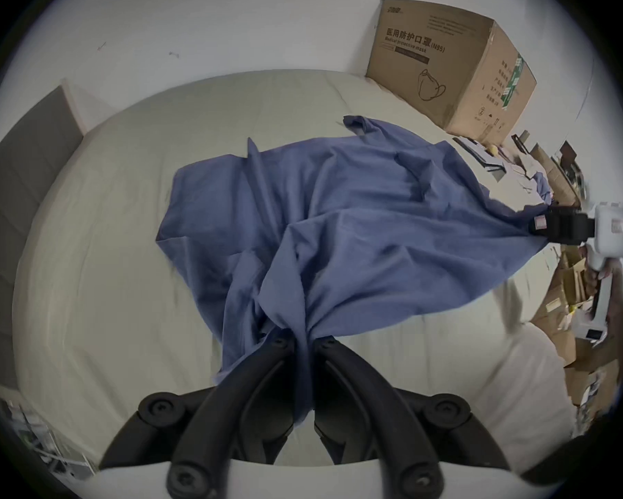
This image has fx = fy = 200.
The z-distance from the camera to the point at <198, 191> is 8 inches.
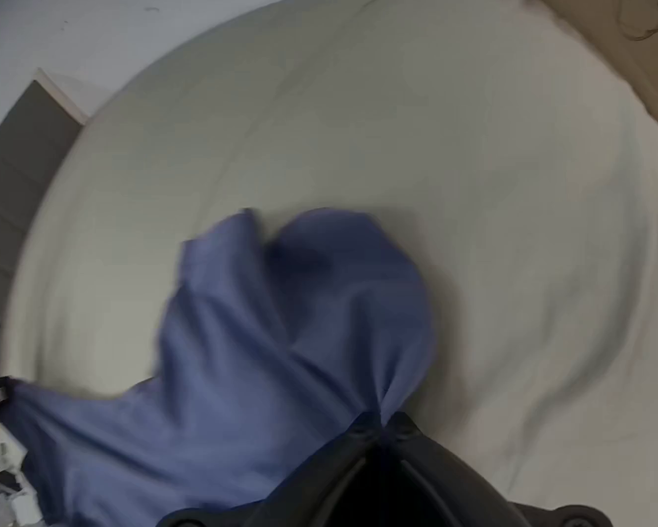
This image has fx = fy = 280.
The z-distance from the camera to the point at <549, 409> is 3 inches.
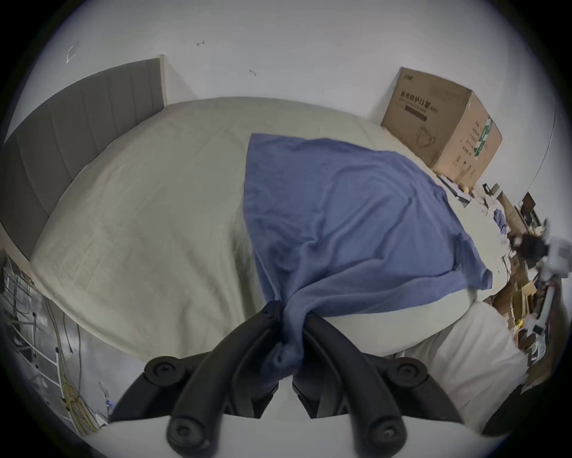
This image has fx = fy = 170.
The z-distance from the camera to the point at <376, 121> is 37 inches.
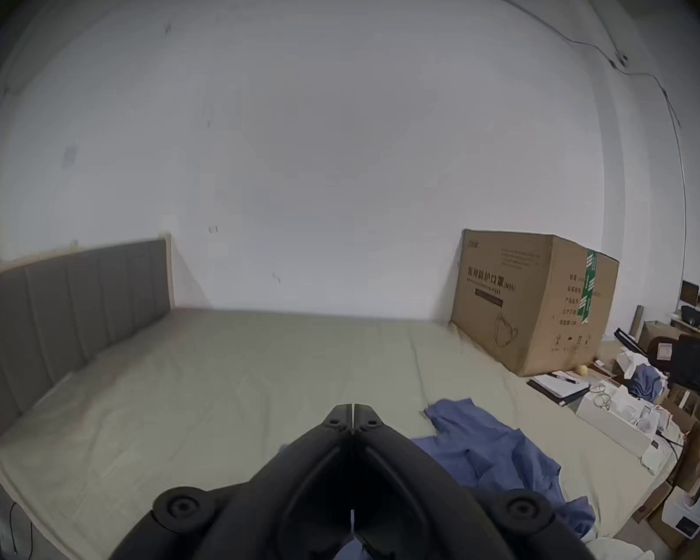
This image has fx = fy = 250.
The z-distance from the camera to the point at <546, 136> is 44 inches.
